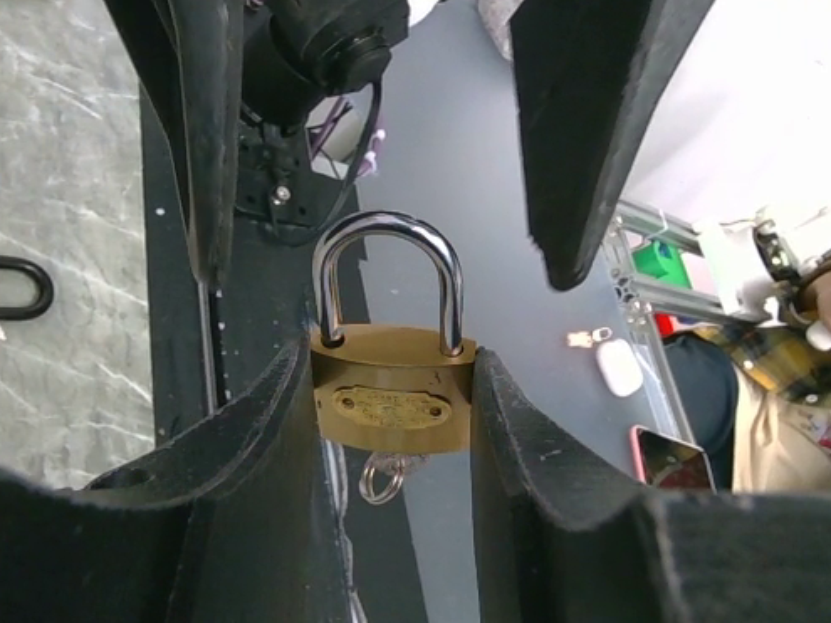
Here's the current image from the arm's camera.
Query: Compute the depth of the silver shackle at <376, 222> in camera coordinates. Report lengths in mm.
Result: Around 138 millimeters
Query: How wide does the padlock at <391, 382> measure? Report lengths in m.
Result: Around 0.032 meters
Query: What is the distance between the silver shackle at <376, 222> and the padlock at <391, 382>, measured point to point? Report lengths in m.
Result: Around 0.035 meters
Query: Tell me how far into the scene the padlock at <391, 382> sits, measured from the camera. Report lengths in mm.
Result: Around 144 millimeters
